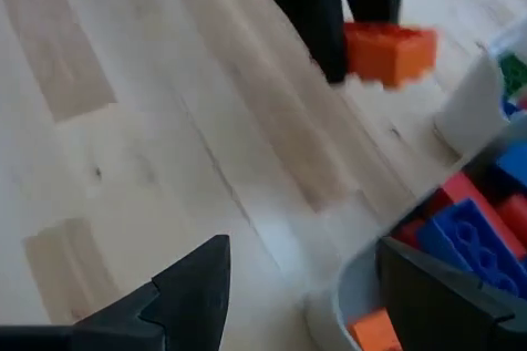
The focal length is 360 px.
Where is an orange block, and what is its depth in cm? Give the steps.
Location: (392, 50)
Endpoints: (348, 54), (435, 57)
Size in pixels = sqrt((435 - 348)^2 + (57 - 54)^2) = 87 px
True size ≈ 4.3 cm
Depth = focal length * true size / size in pixels = 360 * 4.3 / 87 = 17.8 cm
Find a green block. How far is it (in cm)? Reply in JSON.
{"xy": [519, 75], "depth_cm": 31.9}
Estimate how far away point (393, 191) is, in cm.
28.1
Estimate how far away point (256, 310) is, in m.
0.230
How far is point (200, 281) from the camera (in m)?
0.076
